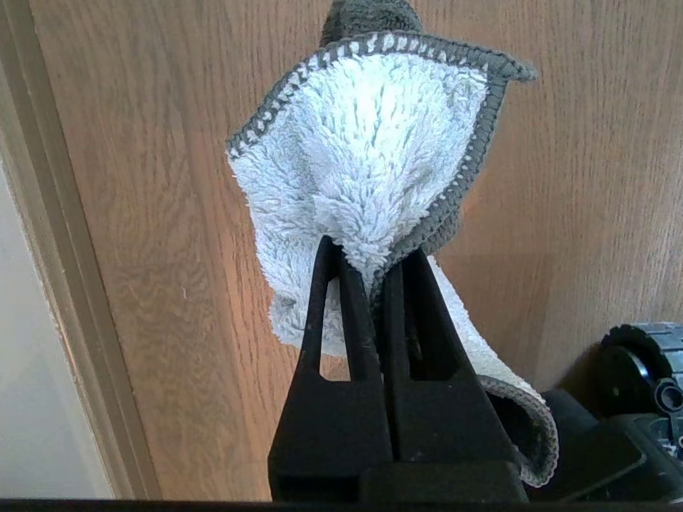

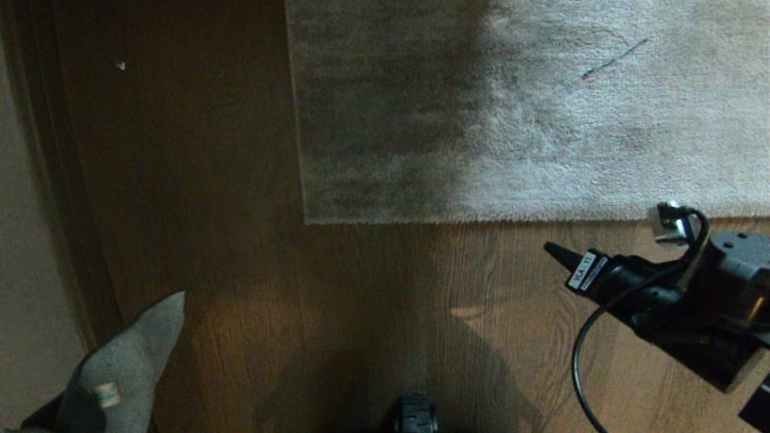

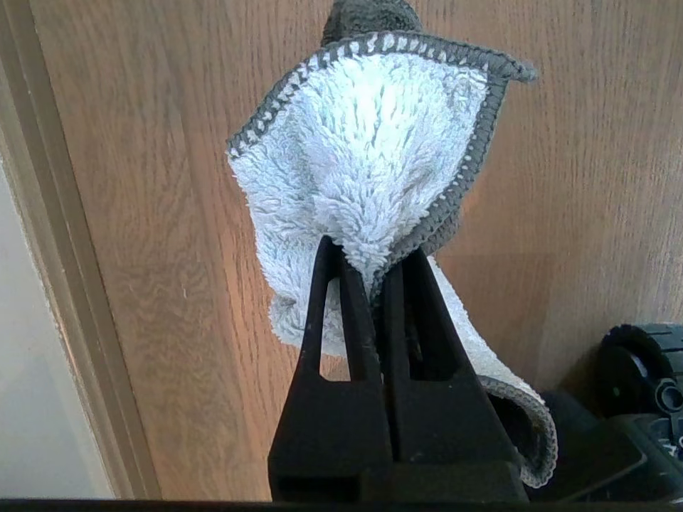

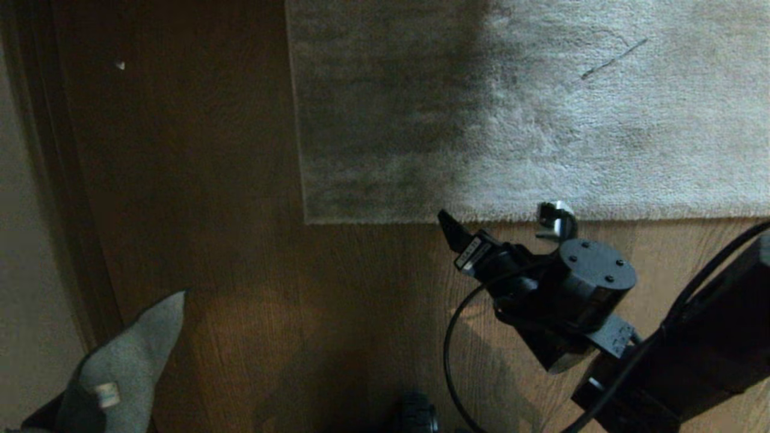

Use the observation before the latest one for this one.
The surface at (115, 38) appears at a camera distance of 410 mm.
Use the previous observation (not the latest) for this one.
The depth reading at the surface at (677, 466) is 341 mm.
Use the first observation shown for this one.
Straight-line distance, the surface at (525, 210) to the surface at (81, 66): 457 mm.
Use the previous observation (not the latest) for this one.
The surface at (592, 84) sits 447 mm from the camera.
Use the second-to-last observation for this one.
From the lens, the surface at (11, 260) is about 382 mm away.
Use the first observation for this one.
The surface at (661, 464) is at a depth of 346 mm.
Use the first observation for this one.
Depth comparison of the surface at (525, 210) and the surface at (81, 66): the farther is the surface at (525, 210).
